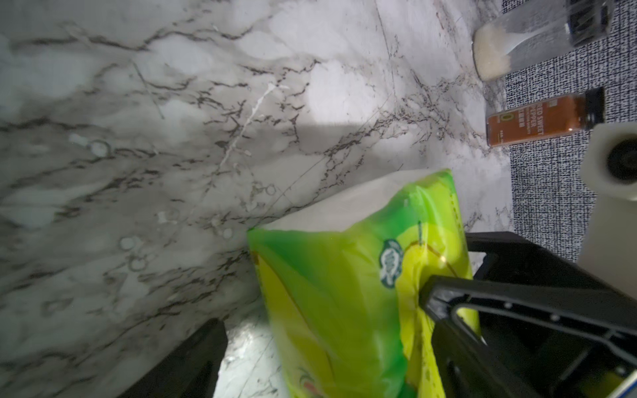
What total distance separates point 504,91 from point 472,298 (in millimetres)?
418

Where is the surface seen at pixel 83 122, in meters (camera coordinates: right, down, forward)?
(-0.079, -0.024, 0.072)

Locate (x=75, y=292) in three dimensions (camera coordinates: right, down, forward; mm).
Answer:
(-80, 27, 72)

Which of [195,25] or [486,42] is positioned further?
[486,42]

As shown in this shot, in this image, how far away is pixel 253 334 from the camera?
0.11 metres

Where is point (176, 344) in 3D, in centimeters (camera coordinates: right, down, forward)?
(-5.9, 5.3, 8.9)

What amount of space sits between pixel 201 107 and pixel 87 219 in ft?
0.18

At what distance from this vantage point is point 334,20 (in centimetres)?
13.7

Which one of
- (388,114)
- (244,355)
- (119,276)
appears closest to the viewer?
(119,276)

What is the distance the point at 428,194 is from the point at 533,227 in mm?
471

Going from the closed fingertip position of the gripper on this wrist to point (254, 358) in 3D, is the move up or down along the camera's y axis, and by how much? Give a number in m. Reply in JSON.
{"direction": "down", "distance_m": 0.020}

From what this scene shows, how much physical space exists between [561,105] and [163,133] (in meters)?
0.37

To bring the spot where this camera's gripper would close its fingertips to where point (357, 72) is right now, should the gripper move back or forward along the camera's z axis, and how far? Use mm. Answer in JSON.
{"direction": "forward", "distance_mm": 55}

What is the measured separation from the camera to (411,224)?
0.09 meters

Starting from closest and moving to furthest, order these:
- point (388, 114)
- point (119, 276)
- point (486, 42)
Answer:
point (119, 276)
point (388, 114)
point (486, 42)

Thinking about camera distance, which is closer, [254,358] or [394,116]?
[254,358]

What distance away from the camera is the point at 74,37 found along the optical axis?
71mm

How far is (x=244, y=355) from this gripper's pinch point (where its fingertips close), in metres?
0.04

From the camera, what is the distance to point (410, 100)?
191 millimetres

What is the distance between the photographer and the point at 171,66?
0.09 m

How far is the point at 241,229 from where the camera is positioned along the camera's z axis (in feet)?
0.34

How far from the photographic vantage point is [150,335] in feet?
0.27

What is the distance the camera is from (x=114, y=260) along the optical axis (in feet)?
0.25

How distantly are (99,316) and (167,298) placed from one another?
0.74 inches

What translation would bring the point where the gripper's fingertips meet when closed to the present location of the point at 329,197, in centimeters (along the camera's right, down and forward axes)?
(0.3, -5.3, 3.4)

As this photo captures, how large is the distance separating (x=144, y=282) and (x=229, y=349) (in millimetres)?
46

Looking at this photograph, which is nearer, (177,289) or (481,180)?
(177,289)
